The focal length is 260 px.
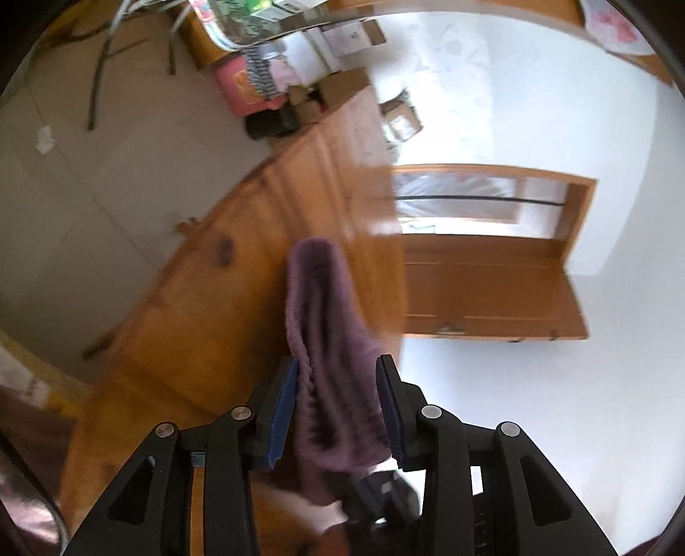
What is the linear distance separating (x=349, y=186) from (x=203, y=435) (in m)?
0.283

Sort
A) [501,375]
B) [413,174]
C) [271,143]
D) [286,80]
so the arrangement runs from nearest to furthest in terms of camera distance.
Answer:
[286,80] → [271,143] → [501,375] → [413,174]

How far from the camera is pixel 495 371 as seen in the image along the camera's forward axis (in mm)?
1528

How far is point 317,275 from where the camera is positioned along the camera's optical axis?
0.164m

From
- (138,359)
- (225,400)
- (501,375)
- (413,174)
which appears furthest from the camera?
(413,174)

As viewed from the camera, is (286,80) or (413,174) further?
(413,174)

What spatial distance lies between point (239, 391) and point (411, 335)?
1.556 meters

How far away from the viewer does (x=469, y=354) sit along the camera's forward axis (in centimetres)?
166.4

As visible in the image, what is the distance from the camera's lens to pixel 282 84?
0.813 metres

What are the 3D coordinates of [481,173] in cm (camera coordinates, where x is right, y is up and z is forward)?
(86.1, 74.6, 133.6)

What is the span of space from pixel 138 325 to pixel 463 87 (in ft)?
5.082

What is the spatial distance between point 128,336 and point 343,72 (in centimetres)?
124.8

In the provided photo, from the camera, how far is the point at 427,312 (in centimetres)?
167.0

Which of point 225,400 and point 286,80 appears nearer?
point 225,400

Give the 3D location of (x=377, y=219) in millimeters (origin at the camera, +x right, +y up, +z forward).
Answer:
(60, 125, 428)

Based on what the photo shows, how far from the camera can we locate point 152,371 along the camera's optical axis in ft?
0.258

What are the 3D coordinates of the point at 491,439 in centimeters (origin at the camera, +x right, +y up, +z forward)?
(4.7, -4.6, 6.4)

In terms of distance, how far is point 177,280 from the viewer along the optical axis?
0.091 meters

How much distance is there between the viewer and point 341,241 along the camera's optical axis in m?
0.270

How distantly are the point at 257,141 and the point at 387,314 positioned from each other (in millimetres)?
1069

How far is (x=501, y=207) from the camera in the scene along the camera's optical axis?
1.788m

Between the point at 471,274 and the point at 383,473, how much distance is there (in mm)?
1904

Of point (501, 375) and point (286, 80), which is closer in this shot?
point (286, 80)
